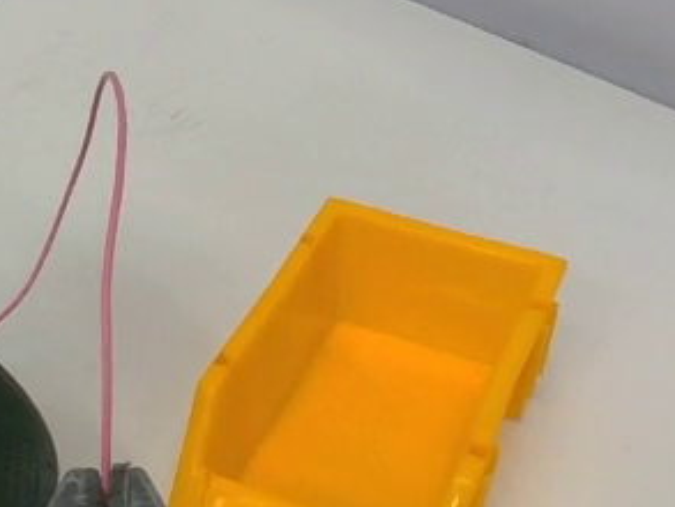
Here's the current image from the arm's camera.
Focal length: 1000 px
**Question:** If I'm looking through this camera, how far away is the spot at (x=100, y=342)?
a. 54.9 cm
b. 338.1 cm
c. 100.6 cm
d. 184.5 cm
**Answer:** a

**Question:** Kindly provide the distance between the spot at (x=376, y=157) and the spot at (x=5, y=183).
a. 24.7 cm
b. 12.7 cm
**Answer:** a

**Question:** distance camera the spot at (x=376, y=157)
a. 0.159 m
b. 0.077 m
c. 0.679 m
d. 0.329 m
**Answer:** c

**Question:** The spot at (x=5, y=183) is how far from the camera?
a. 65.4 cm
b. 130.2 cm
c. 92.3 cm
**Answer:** a

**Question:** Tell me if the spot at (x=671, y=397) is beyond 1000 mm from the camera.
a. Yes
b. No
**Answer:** b

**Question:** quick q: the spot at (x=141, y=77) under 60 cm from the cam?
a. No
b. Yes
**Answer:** a

